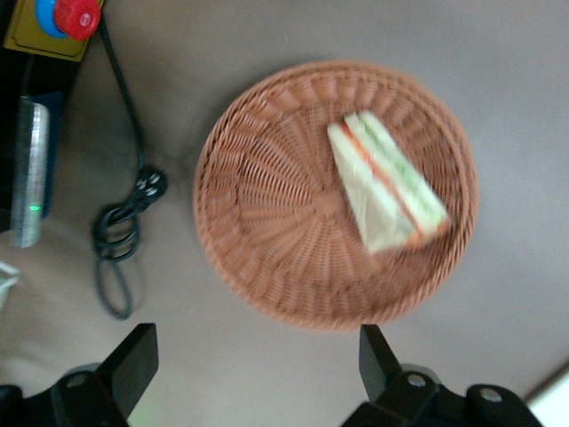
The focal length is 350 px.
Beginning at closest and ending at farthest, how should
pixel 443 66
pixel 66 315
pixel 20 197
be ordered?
pixel 20 197
pixel 443 66
pixel 66 315

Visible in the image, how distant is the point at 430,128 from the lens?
33.8cm

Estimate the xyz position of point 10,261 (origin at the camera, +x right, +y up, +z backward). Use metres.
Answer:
(-0.382, -0.060, -0.473)

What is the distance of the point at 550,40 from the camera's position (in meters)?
0.344

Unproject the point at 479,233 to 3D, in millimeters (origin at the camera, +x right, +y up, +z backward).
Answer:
(232, -18, -413)

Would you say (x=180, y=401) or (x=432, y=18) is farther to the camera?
(x=180, y=401)

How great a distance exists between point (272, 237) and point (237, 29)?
23.1cm

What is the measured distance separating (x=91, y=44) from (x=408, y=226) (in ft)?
1.253

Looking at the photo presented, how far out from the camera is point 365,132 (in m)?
0.340

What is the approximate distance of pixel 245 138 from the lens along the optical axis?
373mm

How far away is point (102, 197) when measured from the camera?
0.433 m

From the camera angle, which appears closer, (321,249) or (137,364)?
(137,364)

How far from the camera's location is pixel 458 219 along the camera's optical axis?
1.171ft

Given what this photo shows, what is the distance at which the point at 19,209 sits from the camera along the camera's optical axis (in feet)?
1.095

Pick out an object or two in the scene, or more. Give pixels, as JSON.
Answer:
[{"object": "black coiled cable", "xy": [120, 240]}]

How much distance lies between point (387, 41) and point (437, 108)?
0.305 ft

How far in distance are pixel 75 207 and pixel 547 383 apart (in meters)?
0.677

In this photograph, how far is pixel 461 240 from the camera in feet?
1.175
